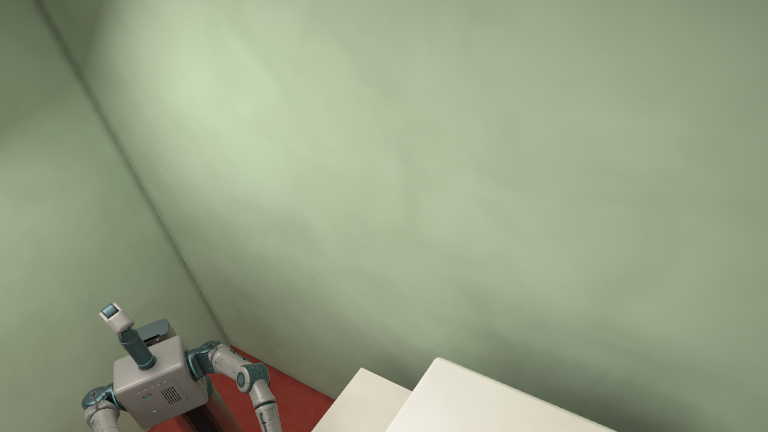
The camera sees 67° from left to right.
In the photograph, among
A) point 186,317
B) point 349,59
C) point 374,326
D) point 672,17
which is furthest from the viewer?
point 186,317

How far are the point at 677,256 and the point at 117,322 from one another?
1647mm

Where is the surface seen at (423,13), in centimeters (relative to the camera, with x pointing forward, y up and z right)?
(132.5, 46.2, 9.0)

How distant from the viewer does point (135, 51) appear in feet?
7.067

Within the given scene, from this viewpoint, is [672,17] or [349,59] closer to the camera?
[672,17]

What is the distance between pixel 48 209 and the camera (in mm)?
2568

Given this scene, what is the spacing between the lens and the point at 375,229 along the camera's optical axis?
1970mm

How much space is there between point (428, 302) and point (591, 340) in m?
0.584

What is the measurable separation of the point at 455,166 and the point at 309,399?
2139 mm

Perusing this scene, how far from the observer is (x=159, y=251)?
308.8 centimetres

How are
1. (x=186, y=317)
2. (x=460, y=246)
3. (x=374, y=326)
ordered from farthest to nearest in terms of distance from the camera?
(x=186, y=317), (x=374, y=326), (x=460, y=246)

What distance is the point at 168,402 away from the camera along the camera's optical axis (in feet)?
6.984

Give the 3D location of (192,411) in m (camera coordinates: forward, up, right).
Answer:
(2.462, -0.829, -0.812)

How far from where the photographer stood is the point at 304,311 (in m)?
2.723

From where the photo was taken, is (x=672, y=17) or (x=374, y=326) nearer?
(x=672, y=17)

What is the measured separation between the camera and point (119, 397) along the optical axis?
2.036m

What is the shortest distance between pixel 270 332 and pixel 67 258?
1061 mm

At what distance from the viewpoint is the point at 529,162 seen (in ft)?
4.640

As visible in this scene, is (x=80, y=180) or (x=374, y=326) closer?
(x=374, y=326)

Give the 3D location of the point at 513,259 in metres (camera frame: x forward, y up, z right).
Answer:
(1.664, -0.125, 0.371)

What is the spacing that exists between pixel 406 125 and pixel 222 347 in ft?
3.661

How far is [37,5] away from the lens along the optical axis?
2.345 m

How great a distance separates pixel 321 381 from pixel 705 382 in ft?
6.806
